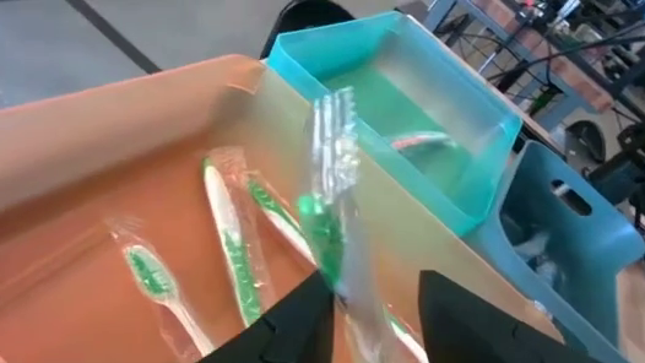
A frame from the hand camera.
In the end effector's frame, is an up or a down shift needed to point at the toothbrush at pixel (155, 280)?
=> Shift down.
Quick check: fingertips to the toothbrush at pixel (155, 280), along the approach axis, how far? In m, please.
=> I'd say 0.065 meters.
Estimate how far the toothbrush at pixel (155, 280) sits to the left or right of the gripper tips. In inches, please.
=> From here, 3.8 inches to the left.
